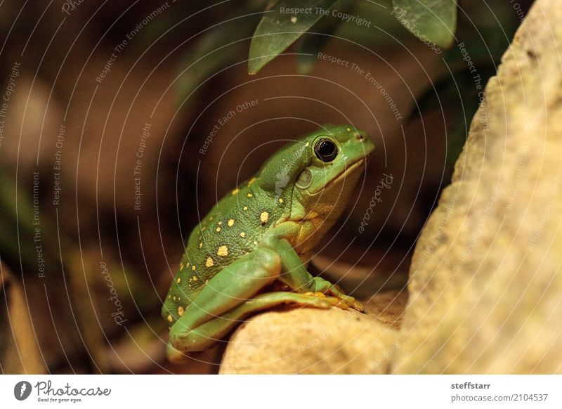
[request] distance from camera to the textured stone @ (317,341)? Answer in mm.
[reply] ~222 mm
